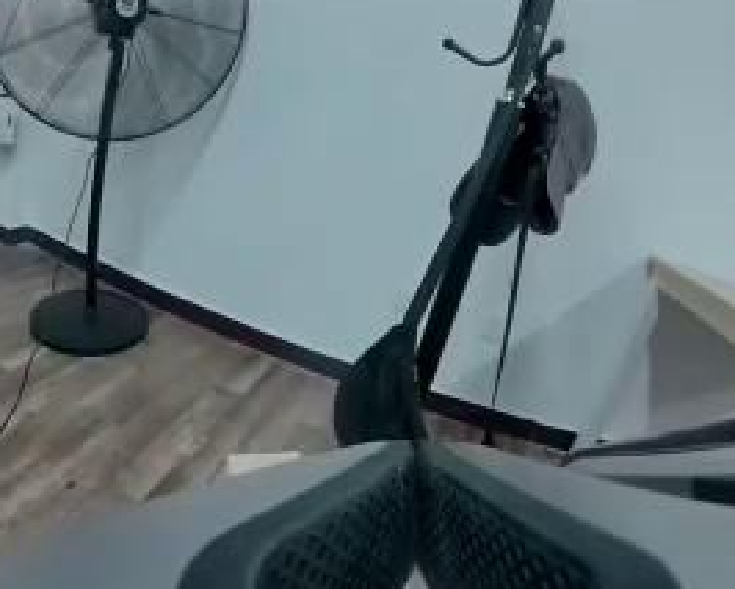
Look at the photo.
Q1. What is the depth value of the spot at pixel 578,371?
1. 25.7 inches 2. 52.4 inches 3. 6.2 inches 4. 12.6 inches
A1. 2. 52.4 inches

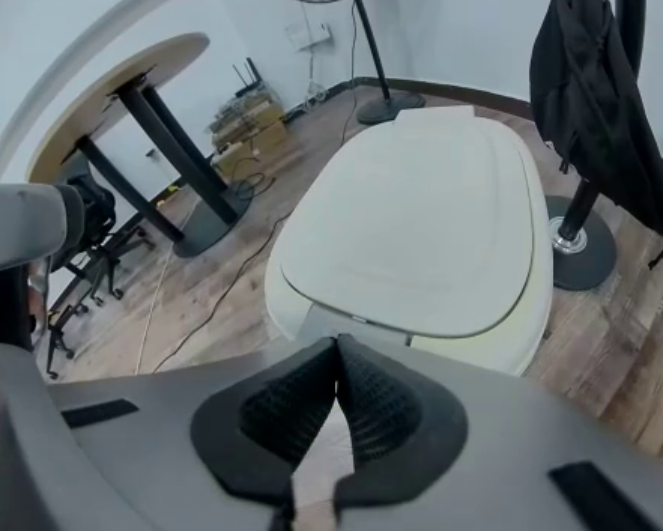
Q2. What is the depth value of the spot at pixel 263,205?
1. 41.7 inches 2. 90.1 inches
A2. 1. 41.7 inches

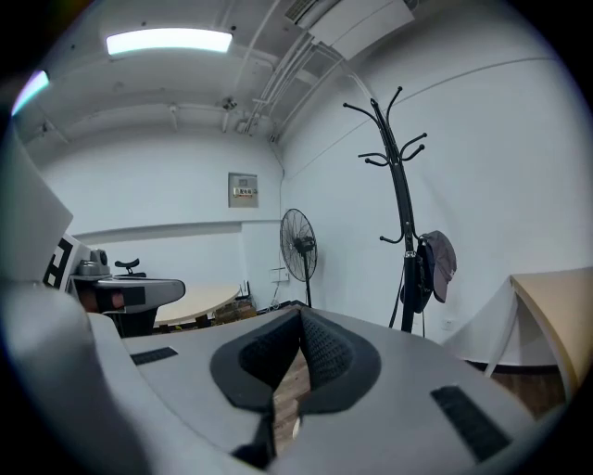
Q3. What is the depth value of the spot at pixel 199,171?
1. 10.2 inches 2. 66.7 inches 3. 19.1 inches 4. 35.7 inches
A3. 2. 66.7 inches

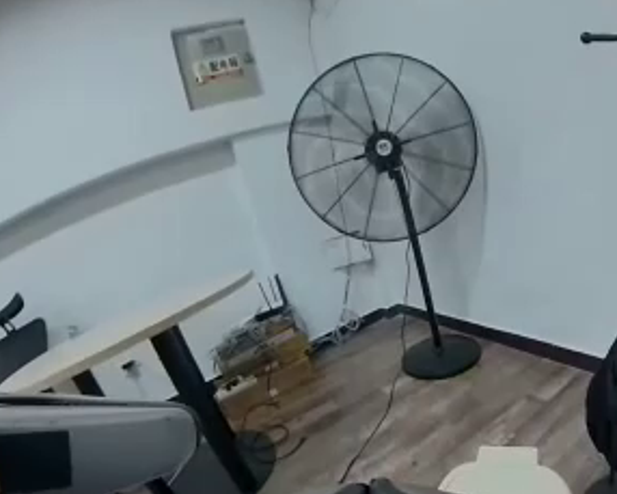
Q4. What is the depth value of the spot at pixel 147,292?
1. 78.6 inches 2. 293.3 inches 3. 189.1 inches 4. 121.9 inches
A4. 1. 78.6 inches

